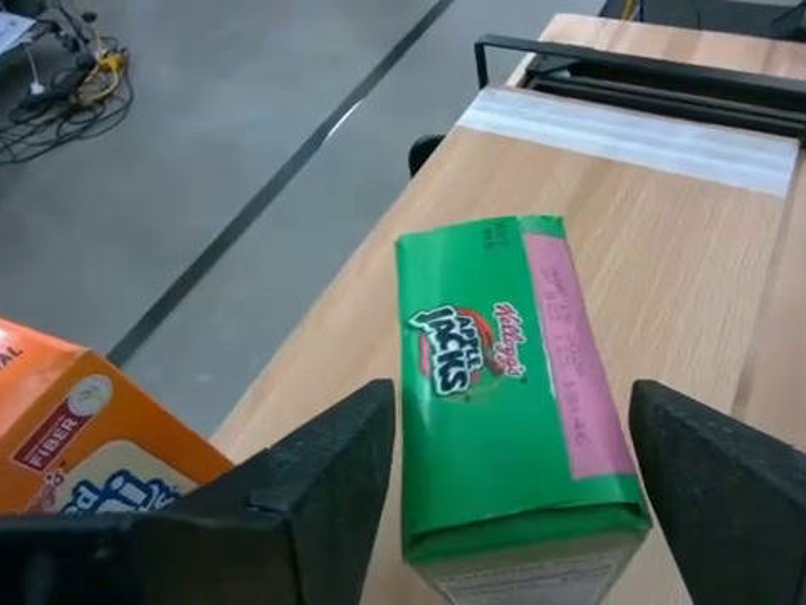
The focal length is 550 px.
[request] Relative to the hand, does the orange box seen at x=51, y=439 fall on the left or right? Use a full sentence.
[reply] The side of the gripper that the orange box seen at x=51, y=439 is on is the left.
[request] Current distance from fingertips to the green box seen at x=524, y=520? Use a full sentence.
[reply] From the end effector fingertips to the green box seen at x=524, y=520 it is 2.7 cm.
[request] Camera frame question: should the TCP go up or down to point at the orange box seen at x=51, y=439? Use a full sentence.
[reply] For the fingers to point right at the orange box seen at x=51, y=439, the wrist-cam view says move down.
